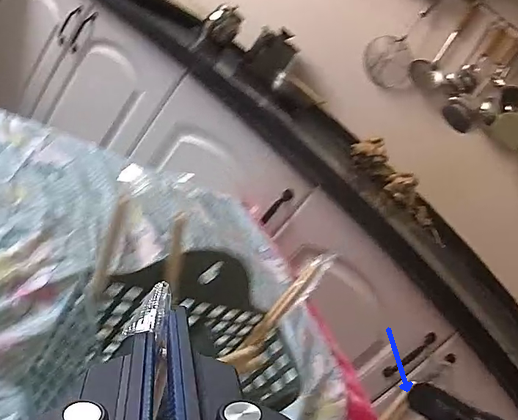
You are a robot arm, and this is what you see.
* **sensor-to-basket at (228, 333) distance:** 363 millimeters
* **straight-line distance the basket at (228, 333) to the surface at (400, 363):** 568 millimeters
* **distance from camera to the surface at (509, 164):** 1194 millimeters
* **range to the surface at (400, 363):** 806 millimeters
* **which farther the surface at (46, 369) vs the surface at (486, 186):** the surface at (486, 186)
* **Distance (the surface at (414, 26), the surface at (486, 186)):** 523 millimeters
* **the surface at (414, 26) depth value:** 1277 millimeters
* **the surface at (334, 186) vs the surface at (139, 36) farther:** the surface at (139, 36)
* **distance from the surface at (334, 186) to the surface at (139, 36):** 595 millimeters
